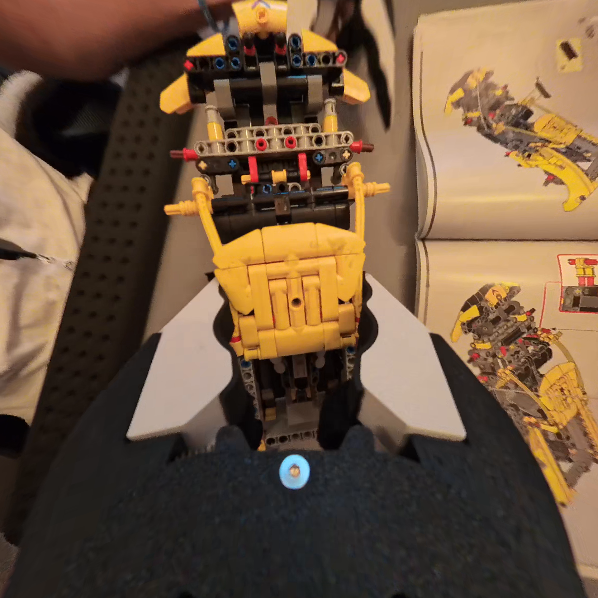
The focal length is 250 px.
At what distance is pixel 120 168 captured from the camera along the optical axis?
30.0cm

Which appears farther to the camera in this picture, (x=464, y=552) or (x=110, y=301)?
(x=110, y=301)

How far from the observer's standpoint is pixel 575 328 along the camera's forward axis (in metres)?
0.203

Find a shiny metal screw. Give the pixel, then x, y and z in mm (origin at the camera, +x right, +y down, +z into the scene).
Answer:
(293, 471), at (-1, 36, 52)

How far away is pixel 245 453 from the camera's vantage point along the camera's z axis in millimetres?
52

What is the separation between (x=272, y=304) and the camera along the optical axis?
4.65 inches

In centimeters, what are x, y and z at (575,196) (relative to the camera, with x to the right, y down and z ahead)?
(21.3, -7.9, 19.3)

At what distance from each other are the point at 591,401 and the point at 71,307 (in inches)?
19.88

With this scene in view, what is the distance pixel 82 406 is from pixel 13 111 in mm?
454

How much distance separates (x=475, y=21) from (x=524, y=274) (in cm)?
28.8

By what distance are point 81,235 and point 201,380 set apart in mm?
376

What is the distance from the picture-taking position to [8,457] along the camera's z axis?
31.2cm

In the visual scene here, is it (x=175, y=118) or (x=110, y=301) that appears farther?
(x=175, y=118)

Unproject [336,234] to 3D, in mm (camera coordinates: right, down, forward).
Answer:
(16, -28, 111)

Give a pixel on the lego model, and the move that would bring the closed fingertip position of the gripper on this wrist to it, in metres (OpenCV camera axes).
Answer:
(284, 226), offset (-0.006, -0.017, -0.039)

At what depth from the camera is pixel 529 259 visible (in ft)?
0.691

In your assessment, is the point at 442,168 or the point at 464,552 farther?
the point at 442,168

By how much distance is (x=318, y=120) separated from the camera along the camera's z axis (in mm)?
152

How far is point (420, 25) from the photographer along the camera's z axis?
28.0 cm

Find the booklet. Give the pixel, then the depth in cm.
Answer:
[505, 129], 23.7 cm
